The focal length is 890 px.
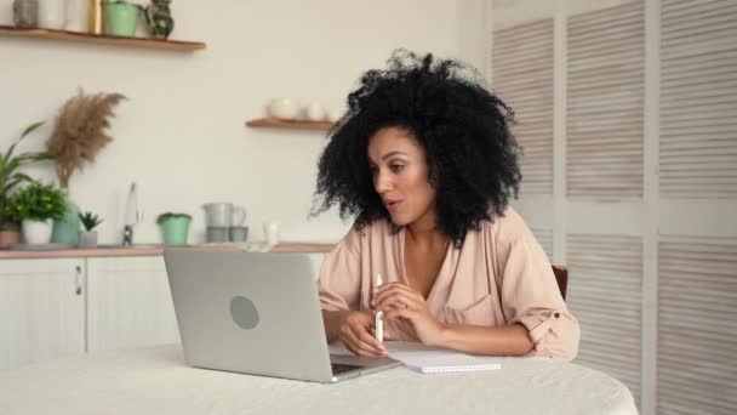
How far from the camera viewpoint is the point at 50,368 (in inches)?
65.9

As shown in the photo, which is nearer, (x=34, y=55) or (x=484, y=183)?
(x=484, y=183)

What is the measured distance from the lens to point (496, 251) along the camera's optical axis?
2.02 m

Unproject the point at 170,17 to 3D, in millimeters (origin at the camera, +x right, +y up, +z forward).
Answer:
(-893, 855, 4031)

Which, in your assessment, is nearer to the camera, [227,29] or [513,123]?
[513,123]

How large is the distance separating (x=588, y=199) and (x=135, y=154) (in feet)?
6.74

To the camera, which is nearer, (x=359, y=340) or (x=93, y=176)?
(x=359, y=340)

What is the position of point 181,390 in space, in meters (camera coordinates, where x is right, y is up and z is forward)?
(-0.31, -0.30, 1.48)

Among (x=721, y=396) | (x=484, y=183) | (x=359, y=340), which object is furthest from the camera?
(x=721, y=396)

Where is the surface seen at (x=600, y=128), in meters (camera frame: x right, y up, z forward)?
(1.02, 0.35, 3.94)

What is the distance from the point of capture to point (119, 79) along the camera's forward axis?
13.2 feet

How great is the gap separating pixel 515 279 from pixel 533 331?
0.14 metres

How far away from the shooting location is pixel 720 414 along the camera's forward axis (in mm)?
3377

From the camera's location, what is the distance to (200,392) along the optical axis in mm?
1457

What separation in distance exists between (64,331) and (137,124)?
1050mm

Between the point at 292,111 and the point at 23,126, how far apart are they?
121 centimetres

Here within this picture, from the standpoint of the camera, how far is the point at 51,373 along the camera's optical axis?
1629mm

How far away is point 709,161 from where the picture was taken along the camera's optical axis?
136 inches

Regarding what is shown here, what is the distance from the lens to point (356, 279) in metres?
2.25

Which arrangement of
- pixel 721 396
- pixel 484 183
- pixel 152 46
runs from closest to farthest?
pixel 484 183, pixel 721 396, pixel 152 46

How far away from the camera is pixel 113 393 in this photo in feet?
4.76

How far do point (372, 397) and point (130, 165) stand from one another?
9.51 feet

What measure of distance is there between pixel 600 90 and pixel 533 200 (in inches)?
25.0
